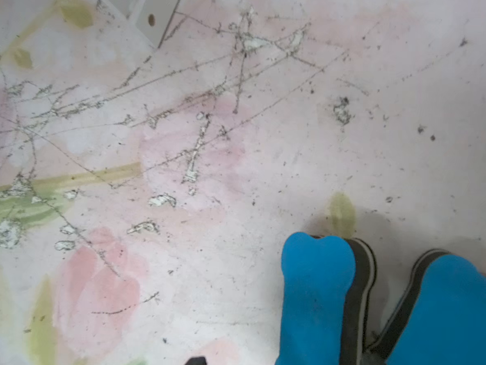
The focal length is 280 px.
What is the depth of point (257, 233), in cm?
14.8
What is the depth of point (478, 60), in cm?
13.0
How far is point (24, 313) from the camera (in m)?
0.18
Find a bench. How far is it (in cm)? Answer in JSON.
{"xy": [444, 121], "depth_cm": 13.2}
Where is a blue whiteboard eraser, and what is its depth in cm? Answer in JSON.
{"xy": [312, 336], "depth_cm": 11.3}
